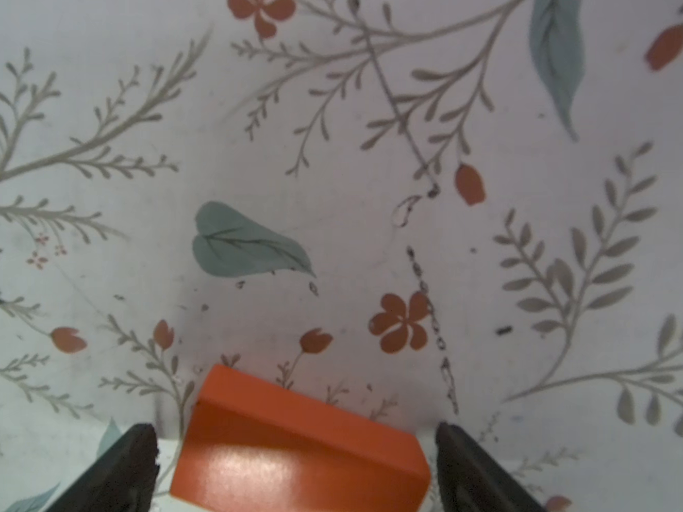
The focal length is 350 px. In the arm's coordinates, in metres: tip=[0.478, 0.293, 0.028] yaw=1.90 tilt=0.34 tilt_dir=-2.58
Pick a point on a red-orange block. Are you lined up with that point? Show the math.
Red-orange block: at (300, 477)
Going straight down, the gripper lands at: (292, 446)
Offset right in the picture ≈ 0.003 m
Offset up in the picture ≈ 0.000 m
Picture right, in the arm's axes = (cos(yaw), sin(yaw)) = (cos(1.90), sin(1.90)) = (-0.323, 0.946)
Picture up, in the arm's axes = (-sin(yaw), cos(yaw)) = (-0.946, -0.323)
Move = offset right × picture right + offset up × picture up = 0.003 × (-0.323, 0.946) + 0.000 × (-0.946, -0.323) = (-0.001, 0.003) m
New position = tip + move = (0.478, 0.293) + (-0.001, 0.003) = (0.477, 0.296) m
Length of the move = √((-0.001)² + 0.003²) = 0.003 m
Lined up (within 0.02 m)? 0.003 < 0.02, so yes
